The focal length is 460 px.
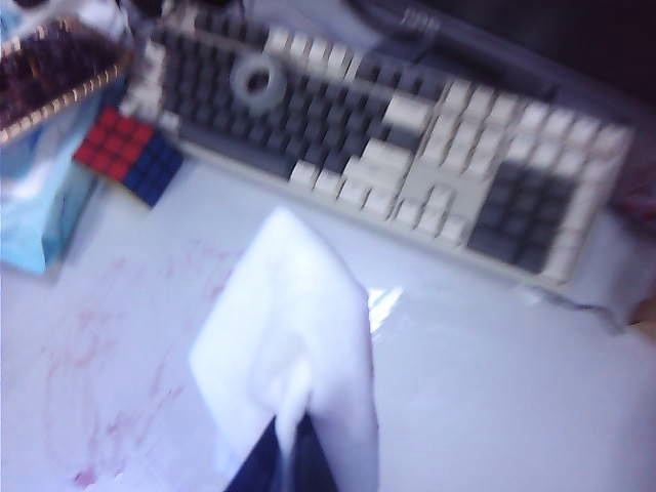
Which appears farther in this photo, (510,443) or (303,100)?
(303,100)

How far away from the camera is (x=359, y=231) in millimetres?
433

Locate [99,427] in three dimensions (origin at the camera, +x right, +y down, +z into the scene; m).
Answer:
(-0.204, 0.160, 0.408)

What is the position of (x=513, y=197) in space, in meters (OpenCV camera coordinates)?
(0.144, -0.038, 0.375)

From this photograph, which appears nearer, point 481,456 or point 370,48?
point 481,456

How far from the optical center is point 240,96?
1.410 feet

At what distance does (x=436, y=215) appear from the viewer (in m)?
0.382

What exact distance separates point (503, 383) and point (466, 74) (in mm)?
271

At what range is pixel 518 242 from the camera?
370 millimetres

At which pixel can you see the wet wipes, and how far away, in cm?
[288,339], 10.3 cm

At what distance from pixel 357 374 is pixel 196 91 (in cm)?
41.7

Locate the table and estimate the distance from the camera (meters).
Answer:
(492, 380), 0.384 meters

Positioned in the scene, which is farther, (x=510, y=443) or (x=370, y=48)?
(x=370, y=48)

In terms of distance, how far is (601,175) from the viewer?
14.18 inches

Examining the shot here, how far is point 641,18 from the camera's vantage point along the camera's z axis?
0.200 metres

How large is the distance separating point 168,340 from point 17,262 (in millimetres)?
159

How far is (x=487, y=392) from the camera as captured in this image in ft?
1.253

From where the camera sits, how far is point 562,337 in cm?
38.6

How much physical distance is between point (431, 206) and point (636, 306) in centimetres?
18.5
